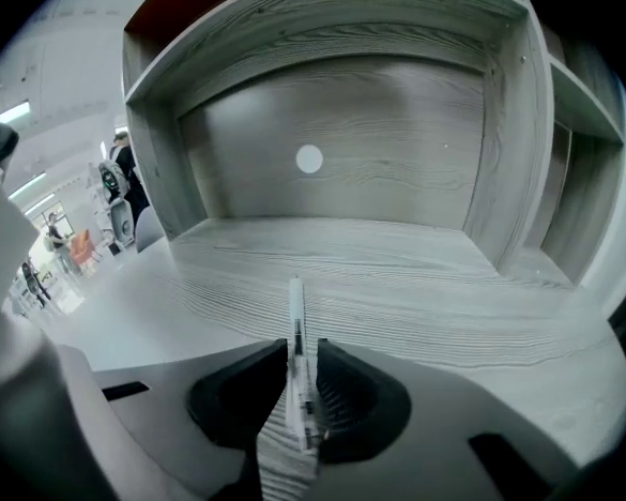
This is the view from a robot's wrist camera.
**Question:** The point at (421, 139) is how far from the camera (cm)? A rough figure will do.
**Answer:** 20 cm.

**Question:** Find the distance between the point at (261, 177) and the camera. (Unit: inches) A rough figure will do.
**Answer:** 12 in.

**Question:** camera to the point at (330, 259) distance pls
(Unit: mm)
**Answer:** 207 mm.

